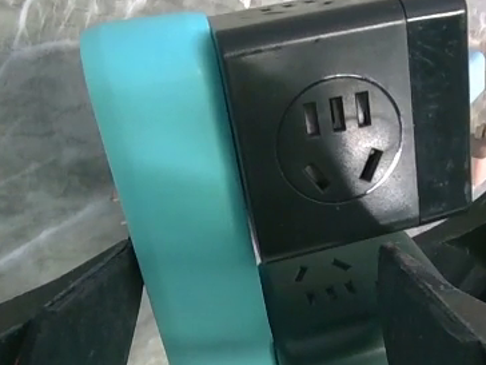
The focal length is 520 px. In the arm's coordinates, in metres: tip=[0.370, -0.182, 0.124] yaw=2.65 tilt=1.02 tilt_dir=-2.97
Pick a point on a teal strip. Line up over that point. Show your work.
Teal strip: at (176, 269)
Going straight down, the gripper lands at: (58, 179)
Offset right in the picture ≈ -0.026 m (measured in the arm's xy plane; from this camera angle, the point appears right of the landing spot)
Offset up in the picture ≈ 0.003 m
Picture right, in the arm's axes = (cos(yaw), sin(yaw)) = (cos(2.65), sin(2.65)) = (-0.882, 0.472)
Picture up, in the arm's axes = (-sin(yaw), cos(yaw)) = (-0.472, -0.882)
Move = offset right · picture right + offset up · picture up = -0.026 · (-0.882, 0.472) + 0.003 · (-0.472, -0.882) = (0.022, -0.015) m
New position = tip + move = (0.370, -0.182) + (0.022, -0.015) = (0.392, -0.197) m
Distance to move = √(0.022² + (-0.015)²) = 0.027 m
Lined up before the move (within 0.02 m)? 0.027 ≥ 0.02, so no
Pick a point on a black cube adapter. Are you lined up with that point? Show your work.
Black cube adapter: at (337, 122)
Going straight down, the gripper lands at: (58, 179)
Offset right in the picture ≈ 0.002 m
Offset up in the picture ≈ 0.041 m
Picture right, in the arm's axes = (cos(yaw), sin(yaw)) = (cos(2.65), sin(2.65)) = (-0.882, 0.472)
Picture up, in the arm's axes = (-sin(yaw), cos(yaw)) = (-0.472, -0.882)
Move = offset right · picture right + offset up · picture up = 0.002 · (-0.882, 0.472) + 0.041 · (-0.472, -0.882) = (-0.021, -0.035) m
New position = tip + move = (0.370, -0.182) + (-0.021, -0.035) = (0.349, -0.217) m
Distance to move = √((-0.021)² + (-0.035)²) = 0.041 m
Lined up (within 0.02 m)? 0.041 ≥ 0.02, so no
